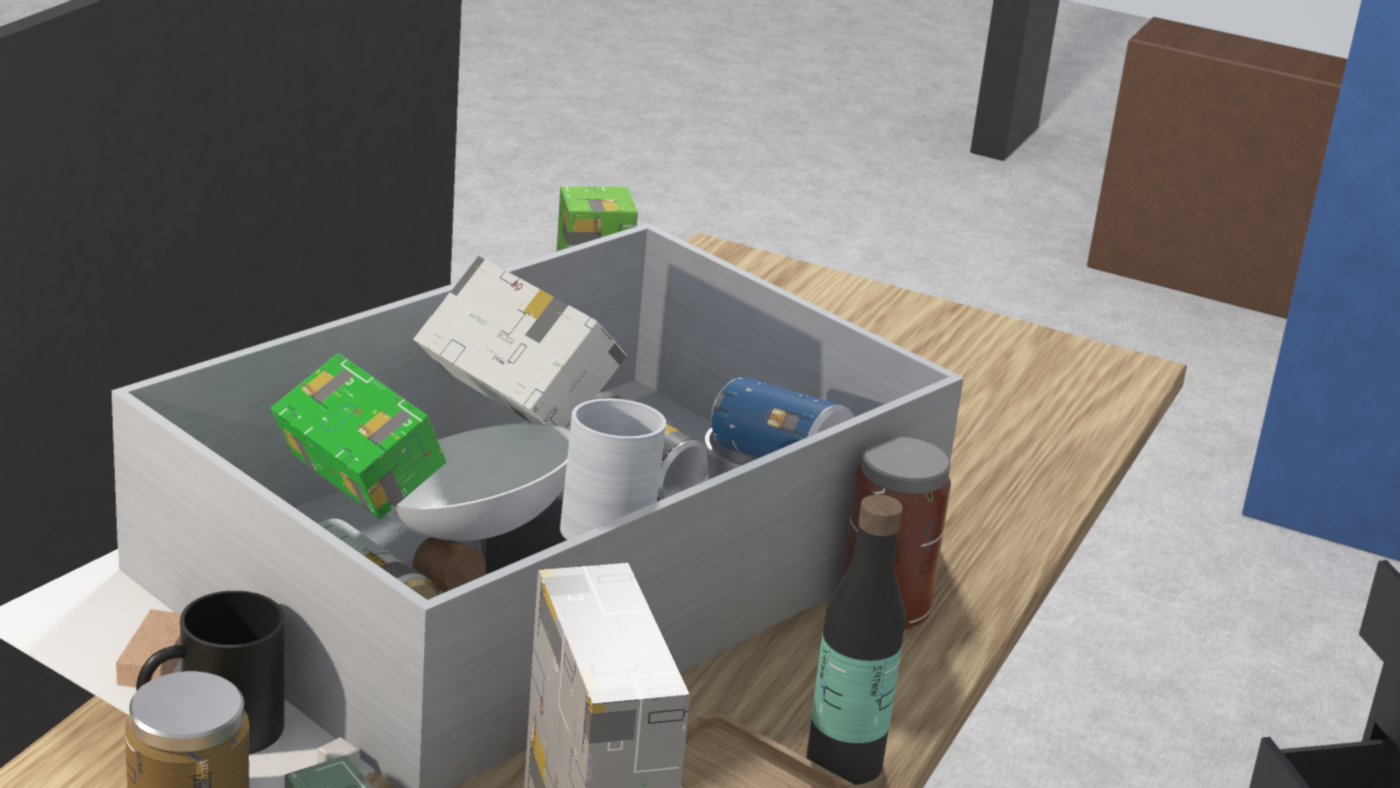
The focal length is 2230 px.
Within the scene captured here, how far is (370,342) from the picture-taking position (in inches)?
77.51

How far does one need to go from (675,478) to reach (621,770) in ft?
1.967

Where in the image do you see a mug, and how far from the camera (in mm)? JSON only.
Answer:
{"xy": [235, 662], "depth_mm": 1626}

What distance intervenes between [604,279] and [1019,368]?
0.483 meters

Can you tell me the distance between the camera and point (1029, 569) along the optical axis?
200.4cm

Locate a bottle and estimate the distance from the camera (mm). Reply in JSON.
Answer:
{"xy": [860, 652], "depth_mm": 1645}

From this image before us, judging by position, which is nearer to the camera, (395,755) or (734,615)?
(395,755)

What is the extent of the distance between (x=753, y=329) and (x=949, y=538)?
272mm

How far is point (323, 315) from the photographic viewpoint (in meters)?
2.542

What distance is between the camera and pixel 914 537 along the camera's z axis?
1.846 m

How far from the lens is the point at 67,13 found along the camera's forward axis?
6.527 feet

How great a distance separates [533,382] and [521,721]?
0.323 metres

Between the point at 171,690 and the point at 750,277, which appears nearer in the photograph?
the point at 171,690

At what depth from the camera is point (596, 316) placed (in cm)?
217.4

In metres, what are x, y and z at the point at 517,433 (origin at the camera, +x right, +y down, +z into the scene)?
(-0.156, 0.034, 1.909)

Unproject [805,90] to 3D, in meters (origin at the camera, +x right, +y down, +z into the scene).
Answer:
(0.254, -0.731, 5.370)

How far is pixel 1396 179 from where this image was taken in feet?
11.101

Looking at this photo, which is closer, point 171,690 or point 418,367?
point 171,690

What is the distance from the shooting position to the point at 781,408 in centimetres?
192.3
